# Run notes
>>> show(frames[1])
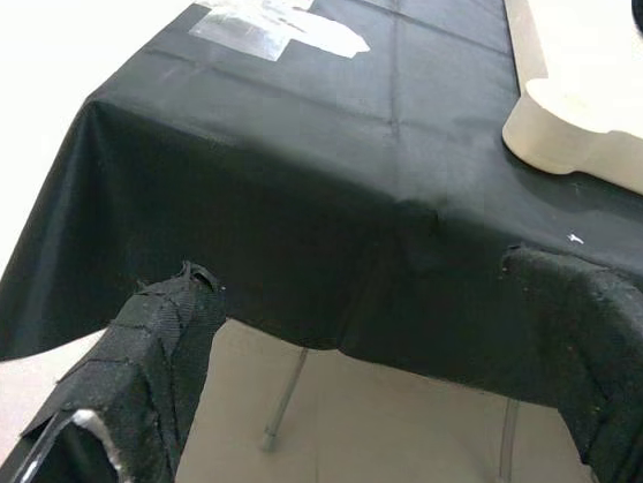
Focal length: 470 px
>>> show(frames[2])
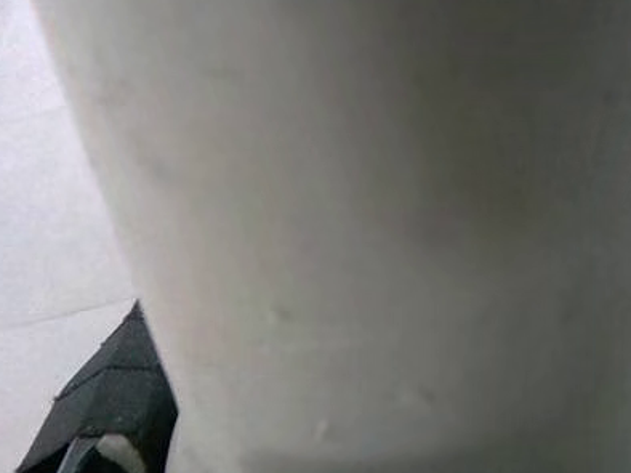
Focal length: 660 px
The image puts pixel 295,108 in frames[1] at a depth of 10 in.
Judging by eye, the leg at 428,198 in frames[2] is 2 in from the camera.
